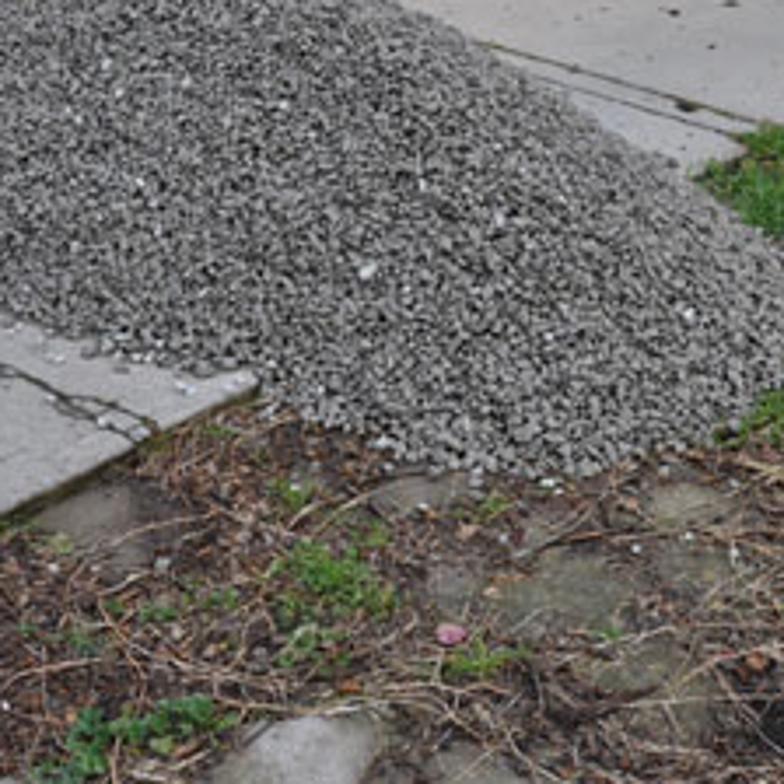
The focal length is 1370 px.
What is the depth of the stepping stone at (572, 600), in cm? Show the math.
Edges: (490, 597), (636, 584)
Real size ~ 29.2 cm
Apparent size = sqrt((636 - 490)**2 + (597 - 584)**2) = 147 px
Distance = focal length * real size / apparent size = 1370 * 29.2 / 147 = 272.1 cm
